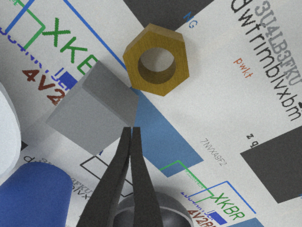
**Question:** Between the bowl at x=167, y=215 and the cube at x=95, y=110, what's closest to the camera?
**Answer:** cube

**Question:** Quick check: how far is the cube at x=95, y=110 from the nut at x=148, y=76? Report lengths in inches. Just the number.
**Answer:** 1.7

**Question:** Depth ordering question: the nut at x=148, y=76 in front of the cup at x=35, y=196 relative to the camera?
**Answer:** yes

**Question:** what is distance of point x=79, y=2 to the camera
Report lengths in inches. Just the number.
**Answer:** 5.2

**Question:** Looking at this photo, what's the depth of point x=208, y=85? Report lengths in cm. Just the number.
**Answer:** 16.0

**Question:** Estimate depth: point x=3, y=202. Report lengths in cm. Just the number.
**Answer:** 17.0

